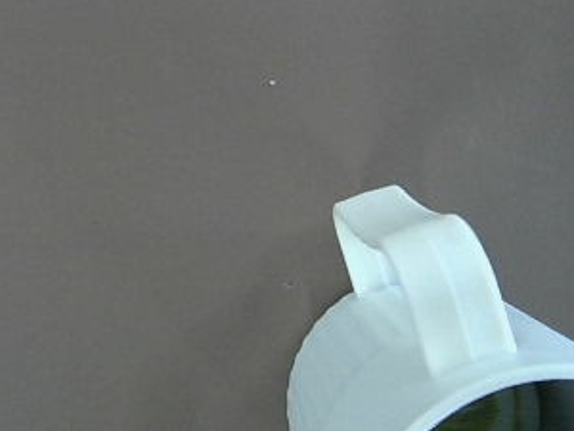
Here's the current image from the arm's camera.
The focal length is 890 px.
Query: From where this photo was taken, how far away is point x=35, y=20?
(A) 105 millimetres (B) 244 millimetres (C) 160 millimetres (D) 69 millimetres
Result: B
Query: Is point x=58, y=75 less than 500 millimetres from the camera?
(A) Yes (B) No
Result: A
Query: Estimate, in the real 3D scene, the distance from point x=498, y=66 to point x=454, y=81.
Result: 14 millimetres
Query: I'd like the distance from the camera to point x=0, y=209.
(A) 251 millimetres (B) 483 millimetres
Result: A
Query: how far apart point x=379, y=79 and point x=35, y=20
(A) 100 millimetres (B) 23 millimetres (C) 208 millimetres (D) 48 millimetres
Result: A
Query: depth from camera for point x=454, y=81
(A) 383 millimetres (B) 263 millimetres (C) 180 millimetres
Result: B
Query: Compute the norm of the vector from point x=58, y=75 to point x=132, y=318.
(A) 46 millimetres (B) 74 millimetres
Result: B
